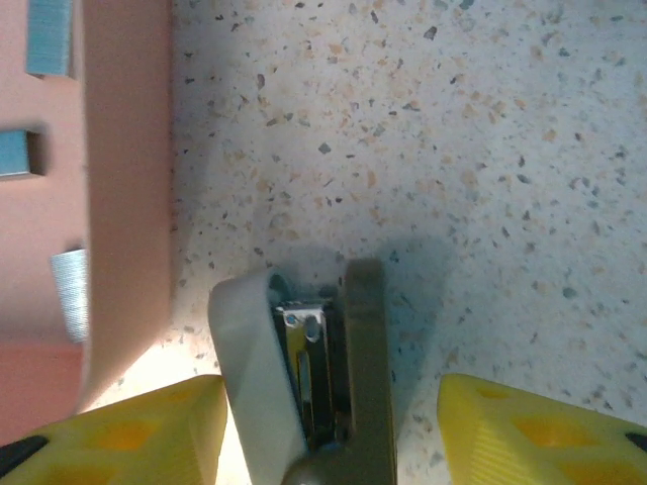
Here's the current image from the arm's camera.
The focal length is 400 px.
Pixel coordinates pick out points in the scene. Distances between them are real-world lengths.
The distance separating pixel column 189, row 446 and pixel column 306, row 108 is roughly 3 inches.
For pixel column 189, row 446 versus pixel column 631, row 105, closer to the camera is pixel column 189, row 446.
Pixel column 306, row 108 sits 4 inches from the camera.
